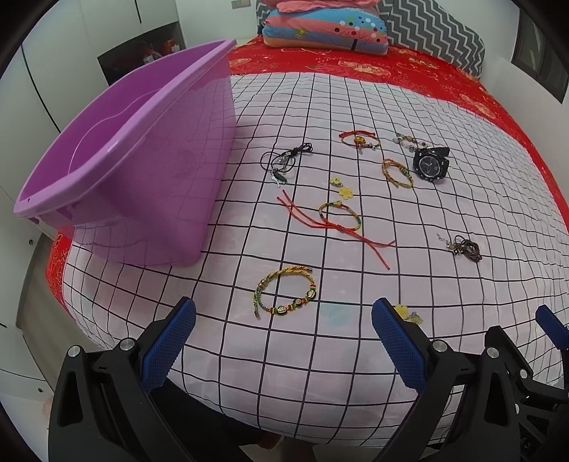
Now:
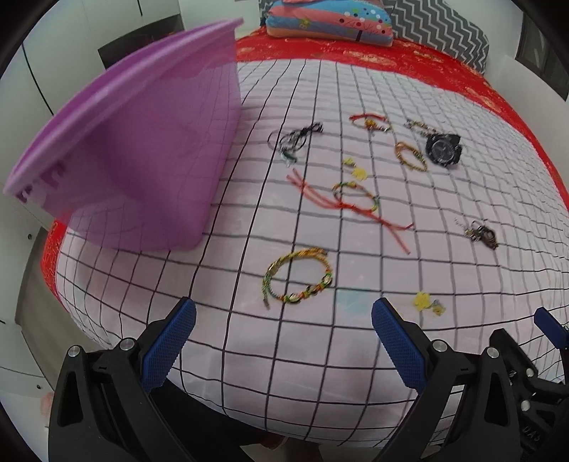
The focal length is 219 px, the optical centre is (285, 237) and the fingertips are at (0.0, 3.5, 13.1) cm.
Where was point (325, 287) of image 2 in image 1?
[310, 300]
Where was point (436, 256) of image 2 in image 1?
[416, 270]
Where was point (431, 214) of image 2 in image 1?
[414, 230]
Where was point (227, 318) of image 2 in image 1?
[222, 327]
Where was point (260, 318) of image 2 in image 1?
[252, 327]
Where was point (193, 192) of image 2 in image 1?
[191, 213]
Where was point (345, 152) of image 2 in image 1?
[332, 171]
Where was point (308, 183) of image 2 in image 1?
[296, 204]
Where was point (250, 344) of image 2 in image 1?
[243, 350]
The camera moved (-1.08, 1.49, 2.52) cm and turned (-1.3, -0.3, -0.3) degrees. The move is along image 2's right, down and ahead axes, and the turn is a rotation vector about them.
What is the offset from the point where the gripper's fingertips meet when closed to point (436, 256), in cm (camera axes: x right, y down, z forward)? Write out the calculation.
Match in image 1: (416, 270)
Lens distortion: too large to triangulate
Depth ~ 20.6 cm
Right of the camera ~ 17.4 cm
Down from the camera ~ 2.1 cm
From the fingertips = (right, down, depth) - fingertips = (17.4, 2.1, 20.6) - (0.0, 3.5, 13.1) = (17.4, -1.4, 7.5) cm
Is that point where the fingertips would close? no
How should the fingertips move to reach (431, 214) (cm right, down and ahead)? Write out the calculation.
Match in image 1: (414, 230)
Lens distortion: too large to triangulate
Depth ~ 23.3 cm
Right of the camera ~ 18.8 cm
Down from the camera ~ -3.0 cm
From the fingertips = (right, down, depth) - fingertips = (18.8, -3.0, 23.3) - (0.0, 3.5, 13.1) = (18.8, -6.5, 10.2) cm
Is that point where the fingertips would close? no
